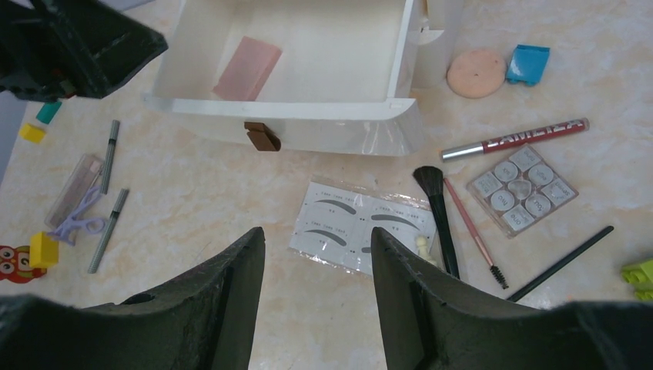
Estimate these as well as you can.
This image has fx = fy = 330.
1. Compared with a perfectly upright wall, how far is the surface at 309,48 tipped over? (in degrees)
88
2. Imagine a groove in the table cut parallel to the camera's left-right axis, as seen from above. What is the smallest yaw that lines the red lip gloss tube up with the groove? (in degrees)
6
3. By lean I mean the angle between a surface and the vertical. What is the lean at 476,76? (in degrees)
84
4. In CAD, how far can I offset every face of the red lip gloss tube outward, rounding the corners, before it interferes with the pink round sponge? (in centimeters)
5.3
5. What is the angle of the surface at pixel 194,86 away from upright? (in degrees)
5
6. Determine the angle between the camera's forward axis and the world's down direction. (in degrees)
27
